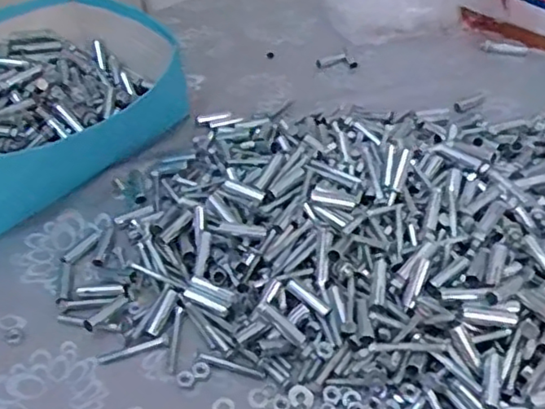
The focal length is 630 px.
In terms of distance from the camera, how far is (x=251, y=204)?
55.2 cm

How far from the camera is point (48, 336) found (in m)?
0.486

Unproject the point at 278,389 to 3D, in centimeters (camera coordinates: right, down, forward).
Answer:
(0.4, 13.5, 46.8)

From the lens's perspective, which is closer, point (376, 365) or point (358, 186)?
point (376, 365)

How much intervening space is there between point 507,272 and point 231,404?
0.757 ft

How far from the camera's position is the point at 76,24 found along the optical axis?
723 mm

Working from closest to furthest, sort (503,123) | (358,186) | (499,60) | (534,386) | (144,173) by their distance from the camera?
(534,386) → (358,186) → (144,173) → (503,123) → (499,60)

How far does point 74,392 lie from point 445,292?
0.284 metres

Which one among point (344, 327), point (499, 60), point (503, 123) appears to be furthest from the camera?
point (499, 60)

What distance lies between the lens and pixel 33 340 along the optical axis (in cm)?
48.4

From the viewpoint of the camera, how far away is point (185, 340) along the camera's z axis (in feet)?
1.611

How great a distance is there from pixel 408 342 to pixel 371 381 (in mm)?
40

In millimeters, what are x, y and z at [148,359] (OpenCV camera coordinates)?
(-95, 119, 479)

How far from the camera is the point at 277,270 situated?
0.518 m

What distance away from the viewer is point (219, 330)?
1.635ft

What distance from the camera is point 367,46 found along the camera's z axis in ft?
2.677

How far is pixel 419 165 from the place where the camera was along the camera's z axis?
591mm

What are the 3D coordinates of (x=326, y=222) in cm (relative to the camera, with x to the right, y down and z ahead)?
(4.4, 1.5, 53.5)

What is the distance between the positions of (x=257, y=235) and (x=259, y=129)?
174 mm

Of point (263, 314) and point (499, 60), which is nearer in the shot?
point (263, 314)

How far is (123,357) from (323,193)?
21.5cm

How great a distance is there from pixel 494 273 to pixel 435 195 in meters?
0.091

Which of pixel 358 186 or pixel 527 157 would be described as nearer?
pixel 358 186
